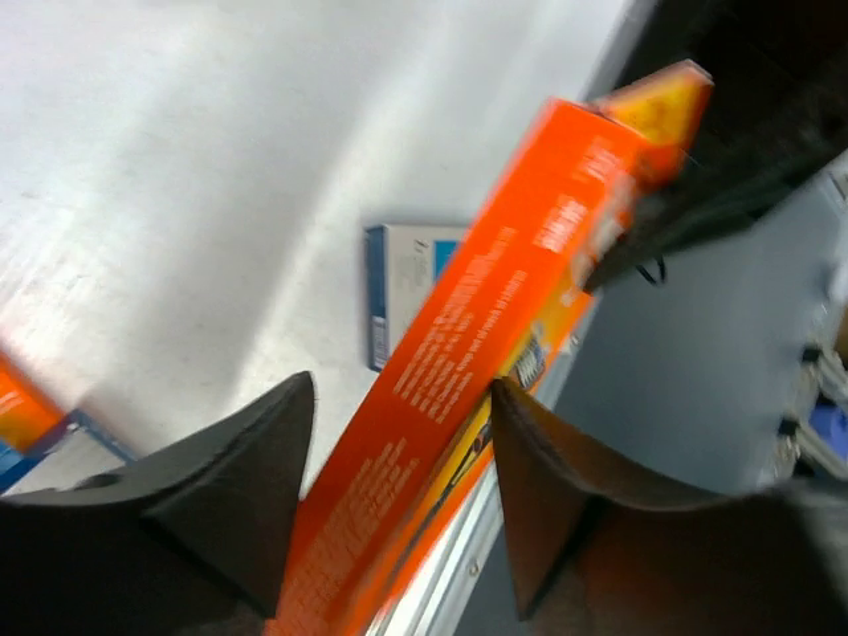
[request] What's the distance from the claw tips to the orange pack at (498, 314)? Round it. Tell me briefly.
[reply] Looks like 4 cm.
